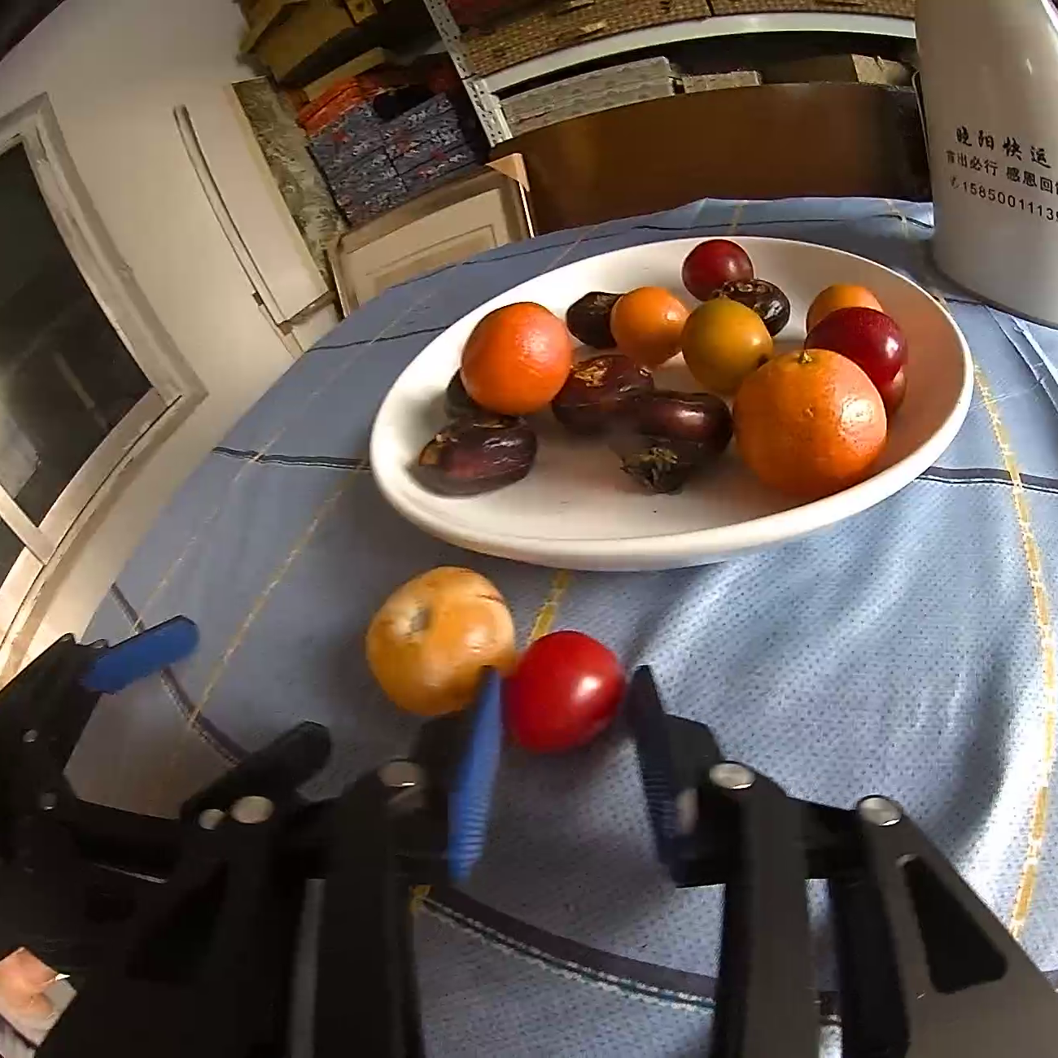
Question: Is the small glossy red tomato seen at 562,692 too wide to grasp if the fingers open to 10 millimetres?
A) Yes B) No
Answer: A

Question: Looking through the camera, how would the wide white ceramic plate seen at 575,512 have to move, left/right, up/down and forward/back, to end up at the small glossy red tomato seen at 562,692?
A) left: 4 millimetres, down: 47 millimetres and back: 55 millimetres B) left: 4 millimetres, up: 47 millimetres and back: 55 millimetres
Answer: A

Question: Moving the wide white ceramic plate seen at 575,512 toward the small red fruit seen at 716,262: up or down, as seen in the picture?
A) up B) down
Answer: A

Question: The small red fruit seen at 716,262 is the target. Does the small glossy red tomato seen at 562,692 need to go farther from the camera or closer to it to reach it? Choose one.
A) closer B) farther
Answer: B

